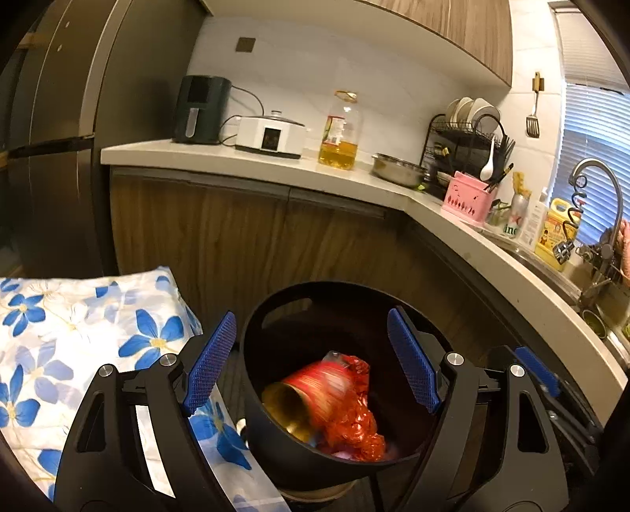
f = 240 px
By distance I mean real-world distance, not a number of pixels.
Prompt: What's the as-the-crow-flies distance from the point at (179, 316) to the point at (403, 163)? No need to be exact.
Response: approx. 100 cm

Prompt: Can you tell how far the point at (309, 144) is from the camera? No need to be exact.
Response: approx. 109 cm

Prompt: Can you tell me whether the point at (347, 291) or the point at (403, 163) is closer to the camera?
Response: the point at (347, 291)

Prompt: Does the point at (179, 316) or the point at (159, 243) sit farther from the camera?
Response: the point at (159, 243)

